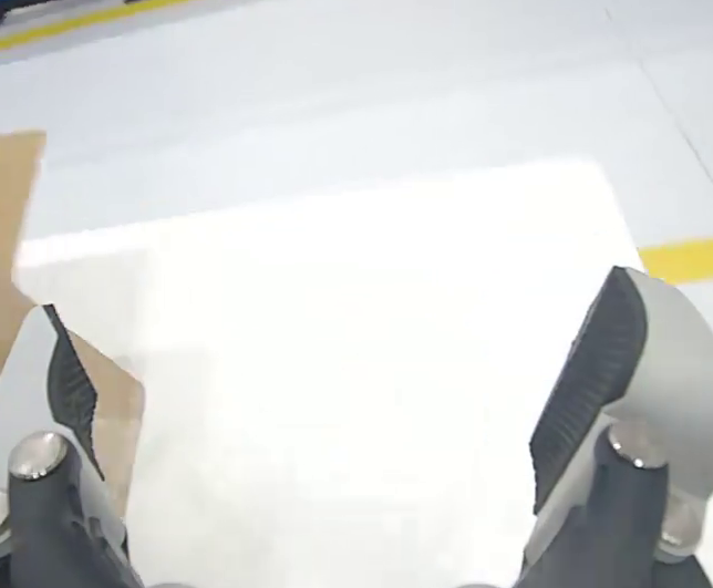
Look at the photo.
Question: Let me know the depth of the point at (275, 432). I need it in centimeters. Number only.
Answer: 40.5

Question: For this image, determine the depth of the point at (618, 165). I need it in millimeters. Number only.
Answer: 1260

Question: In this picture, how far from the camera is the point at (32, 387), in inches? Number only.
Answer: 3.6

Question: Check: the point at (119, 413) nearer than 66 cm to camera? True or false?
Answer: True.

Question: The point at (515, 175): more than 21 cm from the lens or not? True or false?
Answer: True.

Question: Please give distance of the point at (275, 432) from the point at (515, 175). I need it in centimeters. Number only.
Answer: 29.9

